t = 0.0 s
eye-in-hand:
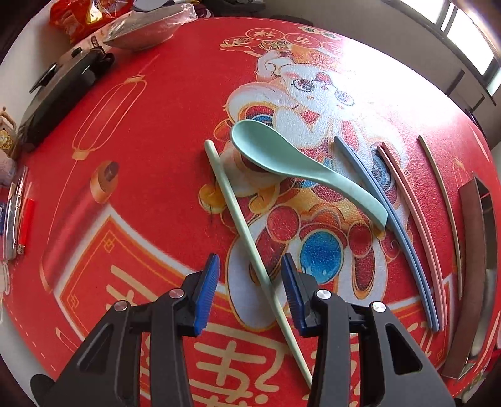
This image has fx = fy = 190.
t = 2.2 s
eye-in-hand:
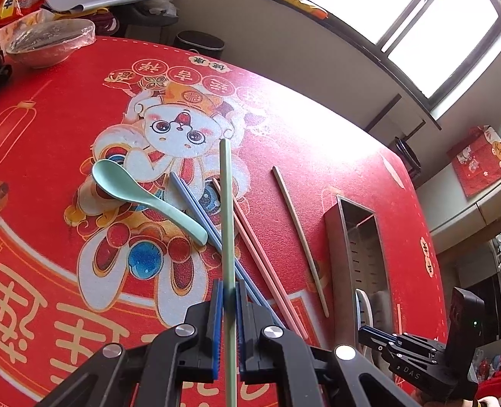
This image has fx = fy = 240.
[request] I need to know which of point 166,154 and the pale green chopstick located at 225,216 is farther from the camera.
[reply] Point 166,154.
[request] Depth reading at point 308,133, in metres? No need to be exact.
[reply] Around 0.47 meters.
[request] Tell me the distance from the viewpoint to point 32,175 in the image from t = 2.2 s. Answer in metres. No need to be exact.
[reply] Around 0.18 meters.
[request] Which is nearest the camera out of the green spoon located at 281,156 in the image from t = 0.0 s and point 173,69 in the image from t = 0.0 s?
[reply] The green spoon located at 281,156 in the image from t = 0.0 s.
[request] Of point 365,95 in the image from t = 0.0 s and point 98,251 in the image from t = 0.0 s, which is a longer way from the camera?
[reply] Point 365,95 in the image from t = 0.0 s.
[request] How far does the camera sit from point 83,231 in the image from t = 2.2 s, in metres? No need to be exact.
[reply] Around 0.19 meters.
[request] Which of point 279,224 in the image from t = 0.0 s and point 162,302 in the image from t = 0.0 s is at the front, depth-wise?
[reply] Point 162,302 in the image from t = 0.0 s.
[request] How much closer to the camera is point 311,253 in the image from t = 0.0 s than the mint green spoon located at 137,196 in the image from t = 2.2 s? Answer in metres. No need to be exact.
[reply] 0.09 meters.
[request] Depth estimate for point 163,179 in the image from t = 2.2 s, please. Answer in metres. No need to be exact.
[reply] Around 0.26 meters.
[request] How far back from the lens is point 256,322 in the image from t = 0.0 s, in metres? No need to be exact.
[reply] Around 0.11 meters.
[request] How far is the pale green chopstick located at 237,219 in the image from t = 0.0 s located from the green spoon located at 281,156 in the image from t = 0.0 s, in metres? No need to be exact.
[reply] Around 0.06 meters.
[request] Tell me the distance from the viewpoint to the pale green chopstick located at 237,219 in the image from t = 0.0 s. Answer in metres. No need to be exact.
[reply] Around 0.13 meters.
